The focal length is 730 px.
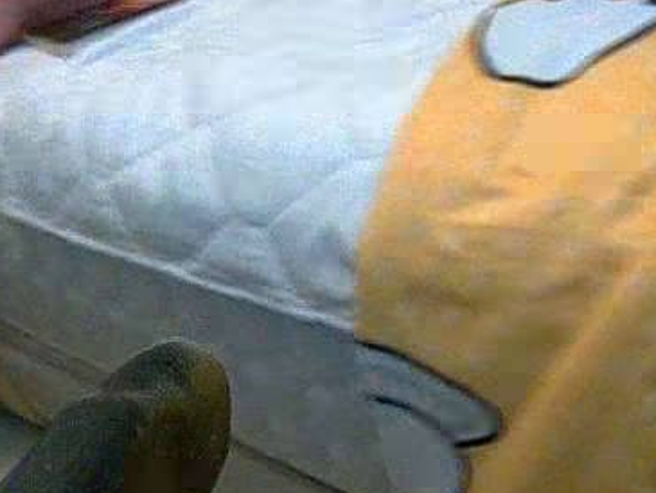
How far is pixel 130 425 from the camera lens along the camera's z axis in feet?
0.245

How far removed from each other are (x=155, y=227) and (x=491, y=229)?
0.292m

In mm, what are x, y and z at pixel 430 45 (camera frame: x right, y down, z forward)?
(75, -144, 539)

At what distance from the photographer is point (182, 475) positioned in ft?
0.285

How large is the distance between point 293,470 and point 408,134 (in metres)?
0.325

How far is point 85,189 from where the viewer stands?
0.626 metres

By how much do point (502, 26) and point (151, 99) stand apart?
302mm

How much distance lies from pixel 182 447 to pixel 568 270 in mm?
270

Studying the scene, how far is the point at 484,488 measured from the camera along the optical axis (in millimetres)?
391

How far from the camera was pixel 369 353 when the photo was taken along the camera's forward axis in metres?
0.430

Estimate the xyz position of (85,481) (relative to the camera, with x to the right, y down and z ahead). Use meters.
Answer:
(-0.022, 0.021, 0.067)

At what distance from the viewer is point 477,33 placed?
493mm

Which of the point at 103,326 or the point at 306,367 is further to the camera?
the point at 103,326

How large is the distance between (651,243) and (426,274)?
122 mm

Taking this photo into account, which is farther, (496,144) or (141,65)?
(141,65)

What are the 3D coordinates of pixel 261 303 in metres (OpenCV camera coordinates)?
(-0.043, 0.039, 0.493)

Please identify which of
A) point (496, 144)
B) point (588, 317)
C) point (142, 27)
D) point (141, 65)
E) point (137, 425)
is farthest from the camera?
point (142, 27)

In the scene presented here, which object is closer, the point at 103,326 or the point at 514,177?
the point at 514,177

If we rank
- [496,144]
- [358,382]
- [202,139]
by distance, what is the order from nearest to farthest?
1. [496,144]
2. [358,382]
3. [202,139]

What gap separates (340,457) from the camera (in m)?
0.543

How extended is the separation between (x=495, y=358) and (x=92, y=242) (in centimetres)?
38.4

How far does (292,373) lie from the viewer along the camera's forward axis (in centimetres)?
51.4

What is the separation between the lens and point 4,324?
3.215 ft
